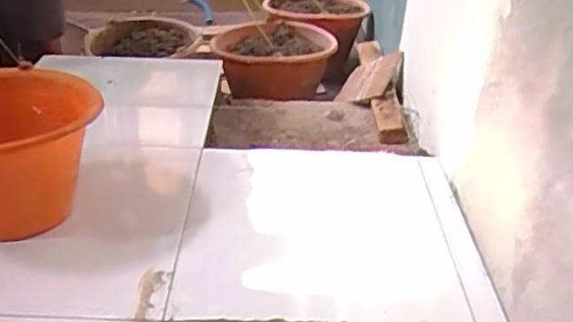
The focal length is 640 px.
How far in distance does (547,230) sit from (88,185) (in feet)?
2.617

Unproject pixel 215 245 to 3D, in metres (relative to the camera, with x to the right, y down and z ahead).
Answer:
(-0.095, 0.112, 0.843)

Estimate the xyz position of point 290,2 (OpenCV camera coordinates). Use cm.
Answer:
(1.3, -46.4, 185.3)

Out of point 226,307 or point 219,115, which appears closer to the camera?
point 226,307

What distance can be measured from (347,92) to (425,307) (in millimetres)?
775

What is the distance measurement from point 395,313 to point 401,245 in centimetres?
12.3

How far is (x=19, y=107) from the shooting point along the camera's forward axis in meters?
0.933

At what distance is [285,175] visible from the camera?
100.4 cm

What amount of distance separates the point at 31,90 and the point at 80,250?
26.6 centimetres

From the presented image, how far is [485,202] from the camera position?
84.4 centimetres

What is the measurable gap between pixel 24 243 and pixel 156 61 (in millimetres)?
726

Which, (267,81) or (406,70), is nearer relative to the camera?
(406,70)

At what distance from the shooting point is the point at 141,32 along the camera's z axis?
1.641m

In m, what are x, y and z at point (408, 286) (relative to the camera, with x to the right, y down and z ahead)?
(0.148, 0.152, 0.779)

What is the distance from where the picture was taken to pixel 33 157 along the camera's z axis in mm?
731

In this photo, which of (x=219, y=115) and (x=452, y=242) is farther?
(x=219, y=115)

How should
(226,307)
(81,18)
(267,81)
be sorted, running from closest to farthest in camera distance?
(226,307), (267,81), (81,18)

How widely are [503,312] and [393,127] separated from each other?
22.42 inches

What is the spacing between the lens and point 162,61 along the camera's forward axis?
1478mm

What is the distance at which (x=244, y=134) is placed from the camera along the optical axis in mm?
1243

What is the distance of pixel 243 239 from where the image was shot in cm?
85.6

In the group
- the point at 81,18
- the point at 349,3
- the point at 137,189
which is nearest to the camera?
the point at 137,189

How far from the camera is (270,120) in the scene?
1.294 metres
